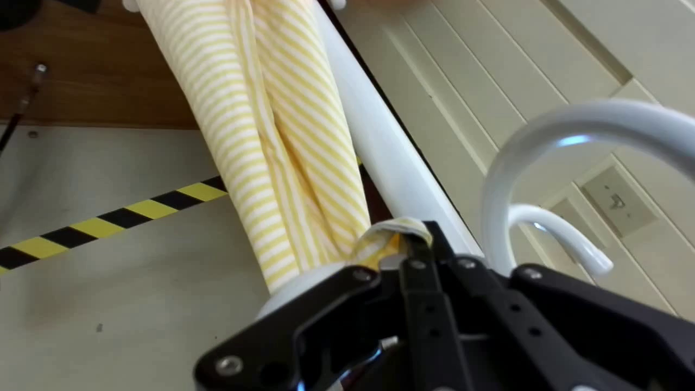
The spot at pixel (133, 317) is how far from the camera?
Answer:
roughly 4.8 feet
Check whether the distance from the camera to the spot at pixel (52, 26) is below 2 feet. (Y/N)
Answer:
N
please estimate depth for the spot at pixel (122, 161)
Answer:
roughly 6.3 feet
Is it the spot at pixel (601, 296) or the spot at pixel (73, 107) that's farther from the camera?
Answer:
the spot at pixel (73, 107)
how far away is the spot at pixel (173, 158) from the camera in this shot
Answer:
roughly 6.7 feet
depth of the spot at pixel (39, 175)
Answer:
roughly 5.6 feet
